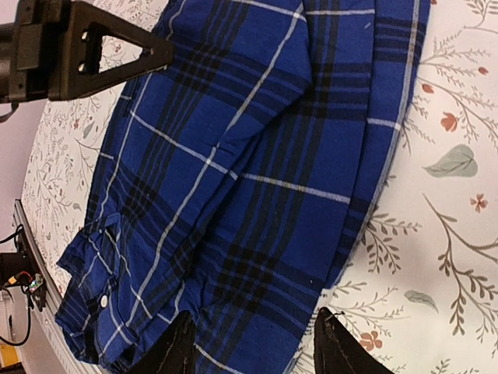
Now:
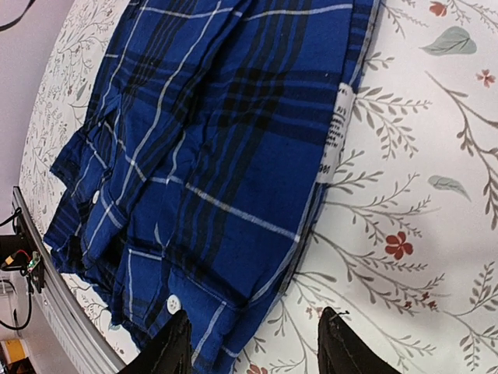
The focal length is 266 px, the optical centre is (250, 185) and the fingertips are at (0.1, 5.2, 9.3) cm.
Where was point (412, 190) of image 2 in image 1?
[389, 300]
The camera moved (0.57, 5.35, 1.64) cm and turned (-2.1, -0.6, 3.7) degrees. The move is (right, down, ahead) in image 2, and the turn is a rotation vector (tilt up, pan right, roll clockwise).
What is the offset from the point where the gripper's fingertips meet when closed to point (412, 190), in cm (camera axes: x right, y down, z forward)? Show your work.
Match in image 1: (389, 300)
Lens distortion: too large to triangulate
Depth by eye ~ 11.3 cm
Right of the camera ~ 7.9 cm
Down from the camera ~ 0.2 cm
From the fingertips = (right, down, depth) - fingertips = (7.9, 0.2, 11.3) - (0.1, 5.2, 9.3) = (7.8, -5.0, 2.0) cm
Between the fingers? no
